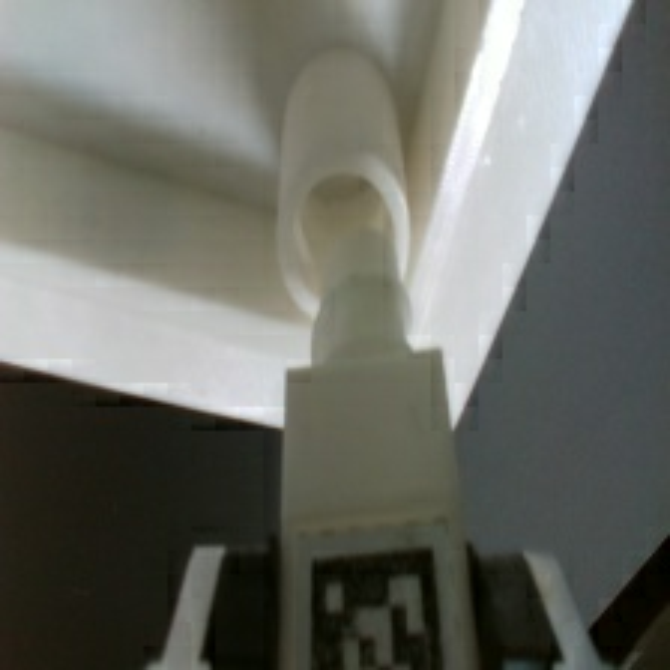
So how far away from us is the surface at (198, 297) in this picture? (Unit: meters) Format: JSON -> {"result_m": 0.120}
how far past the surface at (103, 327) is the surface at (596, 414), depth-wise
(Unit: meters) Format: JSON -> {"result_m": 0.067}
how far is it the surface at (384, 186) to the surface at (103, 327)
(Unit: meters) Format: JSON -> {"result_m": 0.076}
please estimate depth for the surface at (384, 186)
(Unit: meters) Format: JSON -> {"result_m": 0.105}
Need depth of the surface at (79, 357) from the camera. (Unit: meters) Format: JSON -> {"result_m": 0.129}
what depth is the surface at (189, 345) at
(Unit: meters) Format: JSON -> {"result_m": 0.127}
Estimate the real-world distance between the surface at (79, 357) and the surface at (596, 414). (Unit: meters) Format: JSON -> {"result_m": 0.186}
